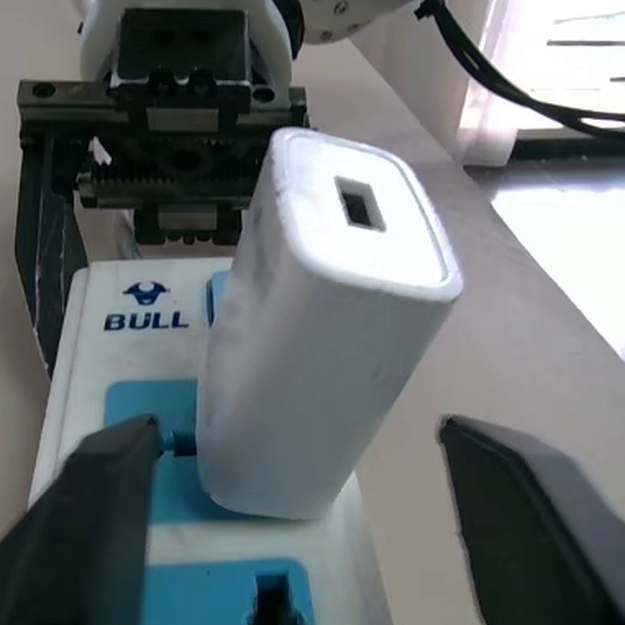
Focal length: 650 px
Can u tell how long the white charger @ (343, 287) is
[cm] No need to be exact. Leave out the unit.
6
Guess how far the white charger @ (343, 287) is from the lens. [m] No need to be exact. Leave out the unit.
0.08
